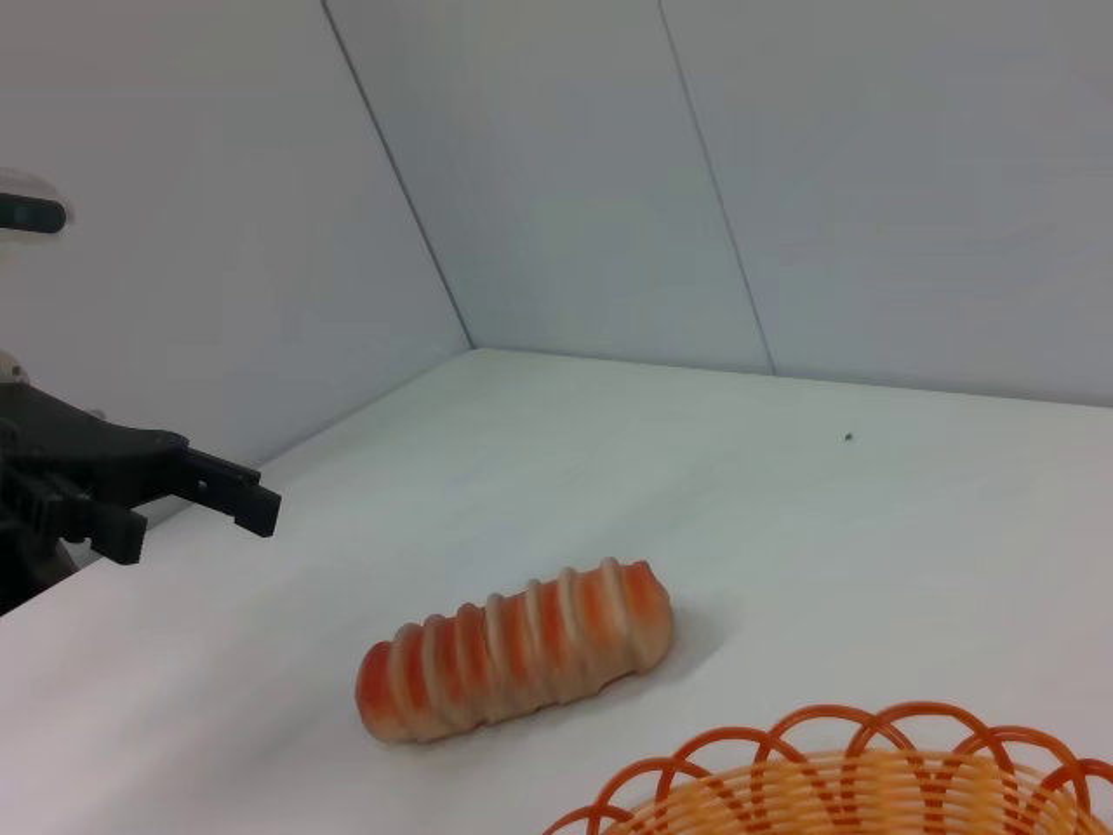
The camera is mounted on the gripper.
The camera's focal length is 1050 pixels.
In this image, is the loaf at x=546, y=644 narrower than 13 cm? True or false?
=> True.
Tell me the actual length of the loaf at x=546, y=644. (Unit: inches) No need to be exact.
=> 6 in.
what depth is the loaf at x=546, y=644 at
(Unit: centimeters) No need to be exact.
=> 44 cm.
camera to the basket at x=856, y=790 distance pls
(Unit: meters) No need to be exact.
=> 0.32 m.
